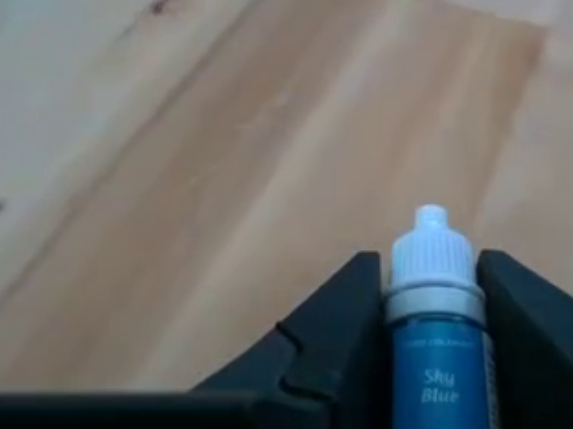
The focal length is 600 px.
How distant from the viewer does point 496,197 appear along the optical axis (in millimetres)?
81

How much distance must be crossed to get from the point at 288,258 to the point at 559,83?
0.050 meters

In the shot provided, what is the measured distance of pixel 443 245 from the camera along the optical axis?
8.0 cm

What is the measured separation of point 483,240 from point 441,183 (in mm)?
10

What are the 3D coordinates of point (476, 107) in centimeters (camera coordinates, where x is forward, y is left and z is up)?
(8.8, -2.9, 1.6)

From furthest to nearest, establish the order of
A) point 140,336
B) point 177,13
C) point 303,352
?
point 177,13
point 140,336
point 303,352

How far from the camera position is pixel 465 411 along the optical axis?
6.9cm

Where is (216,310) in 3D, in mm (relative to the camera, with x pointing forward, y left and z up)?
(79, 9, -12)

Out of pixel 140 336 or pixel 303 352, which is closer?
pixel 303 352

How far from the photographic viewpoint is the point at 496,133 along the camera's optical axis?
85mm

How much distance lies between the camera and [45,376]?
0.081 m

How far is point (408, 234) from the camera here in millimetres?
83

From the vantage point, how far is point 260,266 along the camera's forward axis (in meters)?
0.081

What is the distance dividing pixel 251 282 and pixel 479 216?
0.033 meters

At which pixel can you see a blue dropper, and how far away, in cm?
(437, 369), 7.2 cm

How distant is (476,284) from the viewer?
3.06 inches

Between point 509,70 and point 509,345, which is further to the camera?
point 509,70
